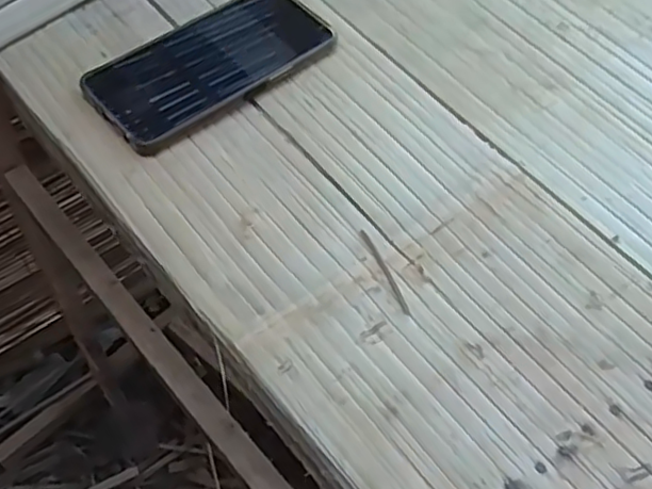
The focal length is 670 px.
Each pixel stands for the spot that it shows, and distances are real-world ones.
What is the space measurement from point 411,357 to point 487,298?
0.060 meters

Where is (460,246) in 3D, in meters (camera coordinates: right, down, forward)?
(0.081, 0.002, 0.405)

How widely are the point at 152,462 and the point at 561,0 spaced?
0.946 metres

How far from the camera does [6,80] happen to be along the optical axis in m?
0.456

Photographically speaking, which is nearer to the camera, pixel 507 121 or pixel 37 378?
pixel 507 121

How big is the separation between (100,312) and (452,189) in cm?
91.0

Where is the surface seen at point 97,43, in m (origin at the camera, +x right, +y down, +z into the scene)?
(-0.162, -0.141, 0.475)

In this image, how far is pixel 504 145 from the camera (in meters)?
0.454

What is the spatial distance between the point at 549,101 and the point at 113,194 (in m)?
0.300

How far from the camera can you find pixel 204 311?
14.42 inches

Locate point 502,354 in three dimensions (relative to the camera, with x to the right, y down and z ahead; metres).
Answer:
(0.098, 0.061, 0.369)

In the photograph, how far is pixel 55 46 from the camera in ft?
1.559

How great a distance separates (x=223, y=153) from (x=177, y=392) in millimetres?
236

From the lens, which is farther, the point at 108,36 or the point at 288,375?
the point at 108,36

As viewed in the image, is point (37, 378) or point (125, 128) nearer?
point (125, 128)

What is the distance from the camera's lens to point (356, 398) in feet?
1.131

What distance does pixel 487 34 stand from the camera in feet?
1.650

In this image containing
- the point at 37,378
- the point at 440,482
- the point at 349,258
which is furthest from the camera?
the point at 37,378

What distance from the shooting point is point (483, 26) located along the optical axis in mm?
507

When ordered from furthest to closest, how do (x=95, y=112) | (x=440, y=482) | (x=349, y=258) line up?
(x=95, y=112) > (x=349, y=258) > (x=440, y=482)

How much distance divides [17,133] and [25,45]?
26.3cm

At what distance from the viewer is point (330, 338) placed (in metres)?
0.363

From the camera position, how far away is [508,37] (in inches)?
19.78
